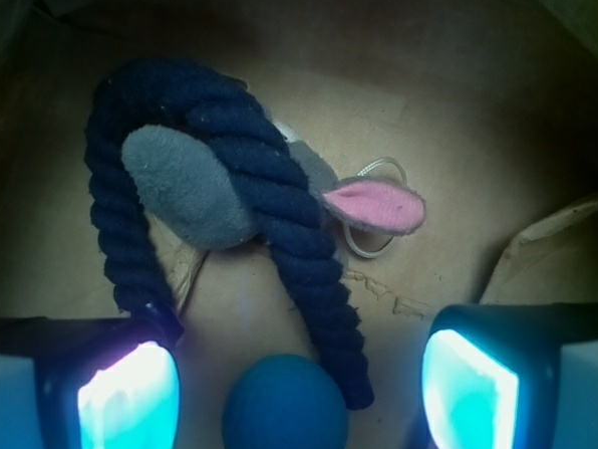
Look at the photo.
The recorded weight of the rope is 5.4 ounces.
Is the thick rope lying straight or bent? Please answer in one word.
Bent
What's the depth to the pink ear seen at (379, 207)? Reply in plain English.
The pink ear seen at (379, 207) has a depth from the camera of 9.1 cm.
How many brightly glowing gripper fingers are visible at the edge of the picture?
Two glowing fingers
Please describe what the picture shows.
A dark navy twisted rope lies bent over a grey plush toy with a pink ear on a brown surface, with a blue ball nearby and two glowing gripper fingers at the bottom.
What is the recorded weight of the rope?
5.4 ounces
